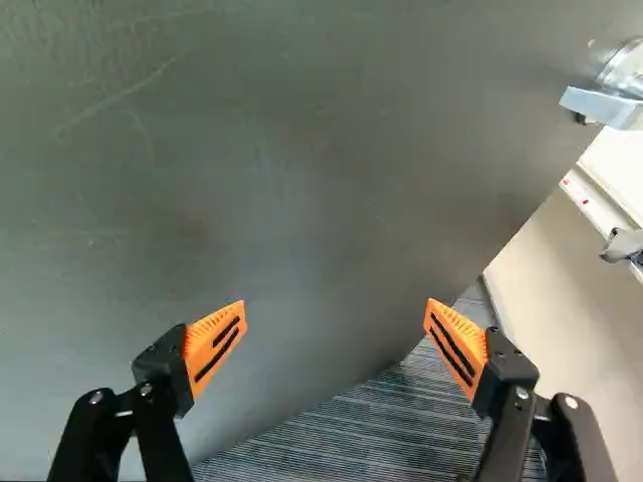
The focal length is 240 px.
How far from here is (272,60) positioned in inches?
4.92

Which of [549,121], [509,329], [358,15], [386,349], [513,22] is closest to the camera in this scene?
[358,15]

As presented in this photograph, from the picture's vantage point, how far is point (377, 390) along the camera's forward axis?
3.014 feet

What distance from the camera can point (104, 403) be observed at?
0.319 feet

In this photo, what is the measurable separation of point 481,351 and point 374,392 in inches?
36.82

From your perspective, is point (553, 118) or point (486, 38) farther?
point (553, 118)

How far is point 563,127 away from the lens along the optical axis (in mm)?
265

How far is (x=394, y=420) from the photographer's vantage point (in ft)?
2.816

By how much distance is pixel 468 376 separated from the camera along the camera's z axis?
0.124m

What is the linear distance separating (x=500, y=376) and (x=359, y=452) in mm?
923

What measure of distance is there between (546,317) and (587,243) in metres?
0.317

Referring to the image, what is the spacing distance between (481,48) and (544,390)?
118.6cm

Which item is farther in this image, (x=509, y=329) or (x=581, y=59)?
(x=509, y=329)

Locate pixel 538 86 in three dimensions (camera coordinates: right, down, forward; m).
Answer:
(0.184, -0.146, 0.206)

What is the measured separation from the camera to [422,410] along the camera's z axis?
885 millimetres

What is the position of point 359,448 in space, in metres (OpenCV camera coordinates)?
(0.096, 0.667, 0.798)

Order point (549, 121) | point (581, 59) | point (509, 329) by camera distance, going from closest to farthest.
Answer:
point (581, 59)
point (549, 121)
point (509, 329)

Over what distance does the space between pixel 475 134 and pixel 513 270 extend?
1.226 metres

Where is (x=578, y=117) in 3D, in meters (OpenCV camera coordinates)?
(0.285, -0.154, 0.265)

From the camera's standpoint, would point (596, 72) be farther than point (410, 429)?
No

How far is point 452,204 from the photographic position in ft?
0.951

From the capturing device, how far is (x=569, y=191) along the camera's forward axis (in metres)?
0.719

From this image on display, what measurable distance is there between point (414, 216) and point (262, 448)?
917mm
